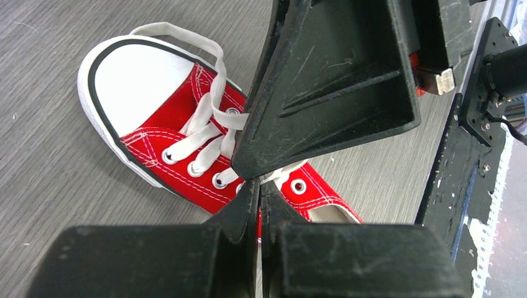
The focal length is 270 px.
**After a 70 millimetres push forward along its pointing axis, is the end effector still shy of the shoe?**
no

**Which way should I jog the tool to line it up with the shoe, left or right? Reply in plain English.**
The side of the gripper that the shoe is on is the left.

